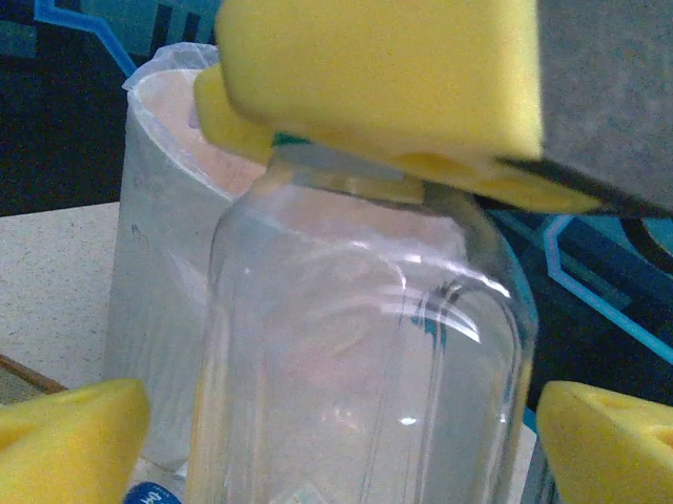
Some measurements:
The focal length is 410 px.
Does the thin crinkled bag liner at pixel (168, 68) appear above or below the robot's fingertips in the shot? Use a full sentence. The thin crinkled bag liner at pixel (168, 68) appears above the robot's fingertips in the shot.
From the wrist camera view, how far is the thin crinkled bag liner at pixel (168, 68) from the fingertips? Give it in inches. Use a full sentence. The distance from the fingertips to the thin crinkled bag liner at pixel (168, 68) is 12.1 in.
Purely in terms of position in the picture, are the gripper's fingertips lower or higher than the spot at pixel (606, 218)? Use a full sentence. The gripper's fingertips are lower in the picture.
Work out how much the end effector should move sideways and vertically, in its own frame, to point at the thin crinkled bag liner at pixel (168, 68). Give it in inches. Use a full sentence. Aligning the claw with the thin crinkled bag liner at pixel (168, 68) in the tool frame takes 5.3 in to the left and 2.2 in up.
